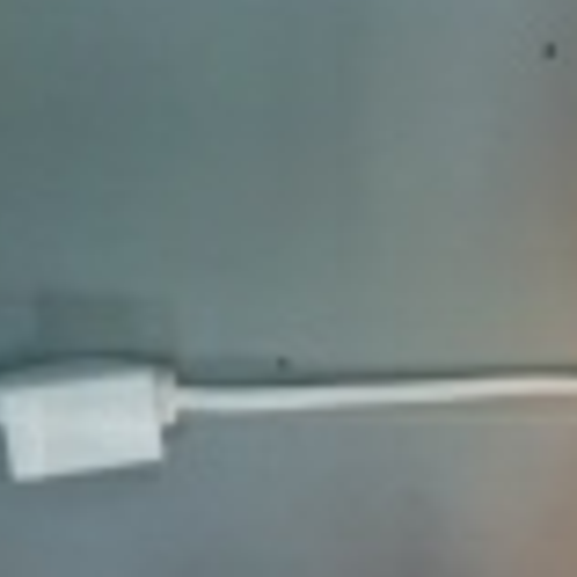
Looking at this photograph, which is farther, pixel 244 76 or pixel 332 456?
pixel 332 456

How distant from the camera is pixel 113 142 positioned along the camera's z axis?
1.063ft

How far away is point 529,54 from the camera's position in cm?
30.9

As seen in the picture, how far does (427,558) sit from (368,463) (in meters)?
0.041

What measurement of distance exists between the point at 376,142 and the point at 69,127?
8.8 centimetres

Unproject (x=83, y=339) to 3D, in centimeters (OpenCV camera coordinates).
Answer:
(-6.3, 1.6, 34.6)

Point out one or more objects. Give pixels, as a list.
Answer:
- cable (456, 390)

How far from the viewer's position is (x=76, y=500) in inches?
14.48

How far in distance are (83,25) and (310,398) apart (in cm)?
12.8

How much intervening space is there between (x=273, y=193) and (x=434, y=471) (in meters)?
0.106

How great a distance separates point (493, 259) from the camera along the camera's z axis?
0.331m

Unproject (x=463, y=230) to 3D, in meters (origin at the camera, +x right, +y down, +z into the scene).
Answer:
(0.052, -0.018, 0.328)

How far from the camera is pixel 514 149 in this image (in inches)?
12.55

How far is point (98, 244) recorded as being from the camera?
0.336 metres

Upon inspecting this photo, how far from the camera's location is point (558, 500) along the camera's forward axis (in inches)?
14.07

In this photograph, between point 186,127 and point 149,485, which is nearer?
point 186,127

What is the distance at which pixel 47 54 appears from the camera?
316mm
